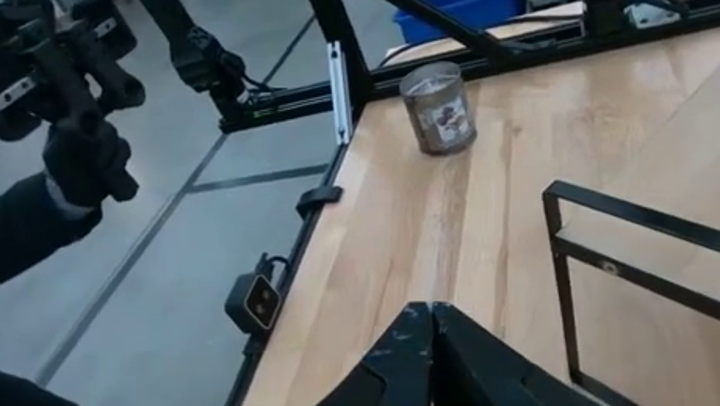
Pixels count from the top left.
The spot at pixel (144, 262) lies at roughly 239 centimetres from the camera.
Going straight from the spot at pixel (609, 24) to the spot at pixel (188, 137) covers 308 centimetres.
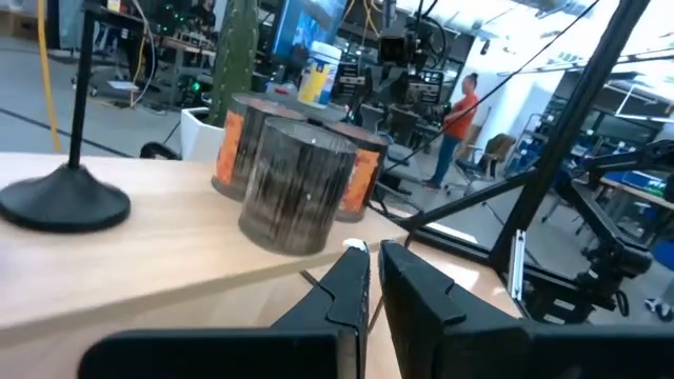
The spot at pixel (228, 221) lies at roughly 28 centimetres from the camera.
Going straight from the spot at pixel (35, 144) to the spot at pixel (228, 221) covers 301 centimetres.
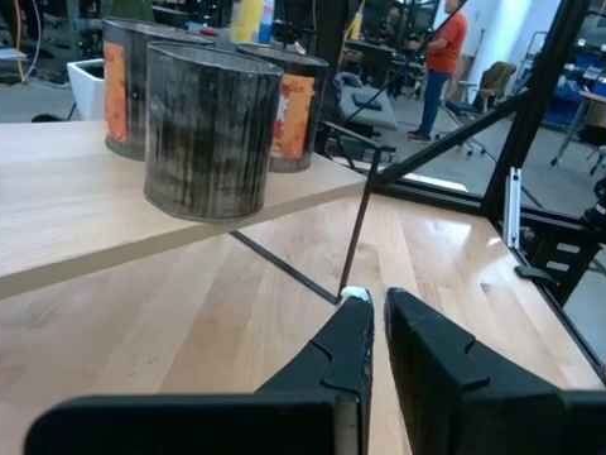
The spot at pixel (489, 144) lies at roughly 456 centimetres from the camera.
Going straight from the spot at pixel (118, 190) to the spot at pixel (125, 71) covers 9 centimetres.
